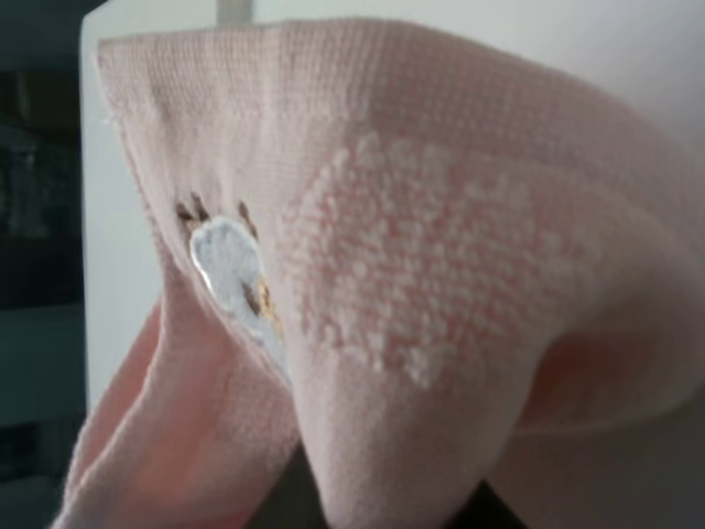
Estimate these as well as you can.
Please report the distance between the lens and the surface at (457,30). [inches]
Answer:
6.4 inches
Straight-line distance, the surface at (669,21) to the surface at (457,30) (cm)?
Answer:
5.4 centimeters
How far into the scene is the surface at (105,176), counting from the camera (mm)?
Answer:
492 millimeters
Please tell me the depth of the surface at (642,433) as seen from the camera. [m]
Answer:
0.132 meters
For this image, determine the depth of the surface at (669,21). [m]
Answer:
0.120 meters
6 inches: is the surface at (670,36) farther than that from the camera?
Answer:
No
